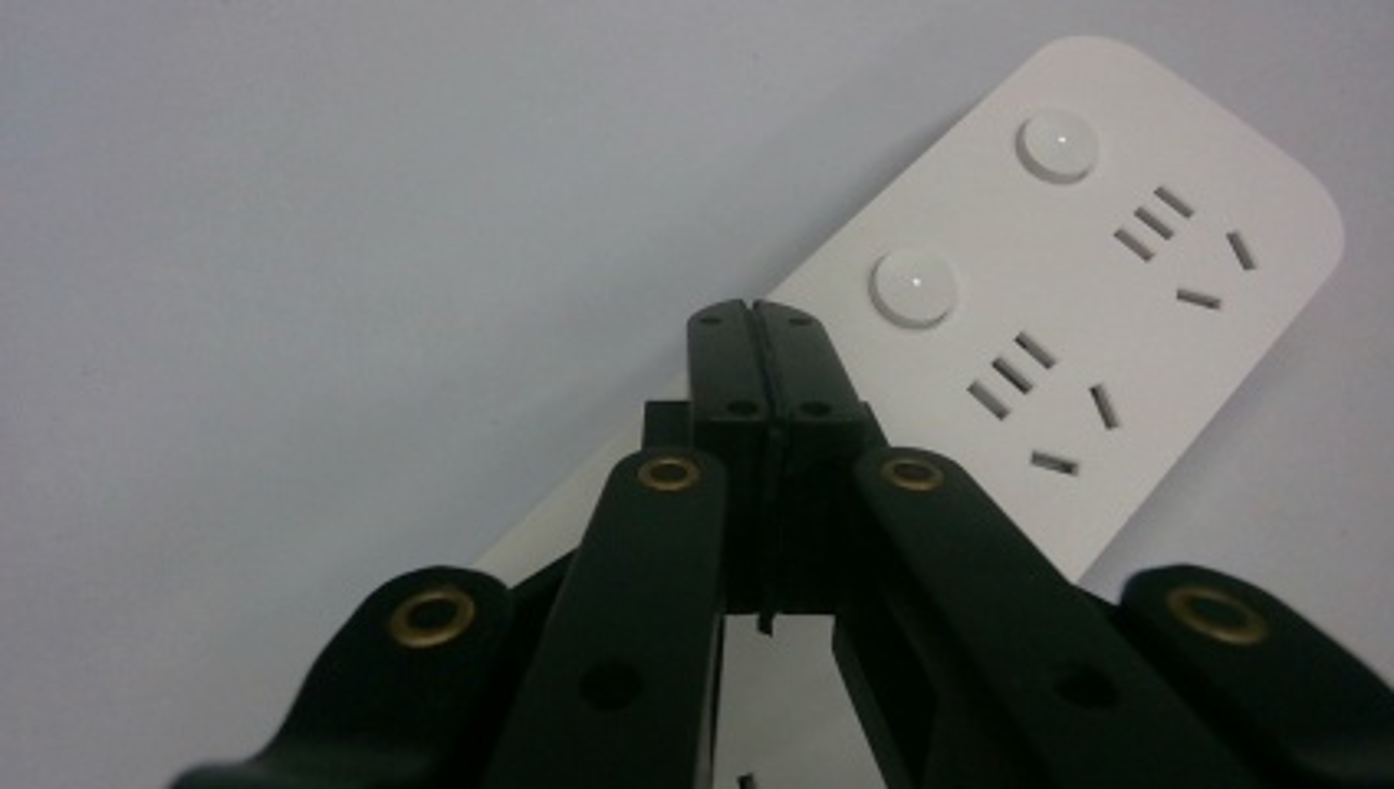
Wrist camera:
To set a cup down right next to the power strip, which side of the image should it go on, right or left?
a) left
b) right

b

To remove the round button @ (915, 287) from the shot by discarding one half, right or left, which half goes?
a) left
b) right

b

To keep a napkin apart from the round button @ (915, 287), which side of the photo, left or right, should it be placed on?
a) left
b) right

a

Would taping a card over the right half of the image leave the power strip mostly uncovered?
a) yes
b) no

b

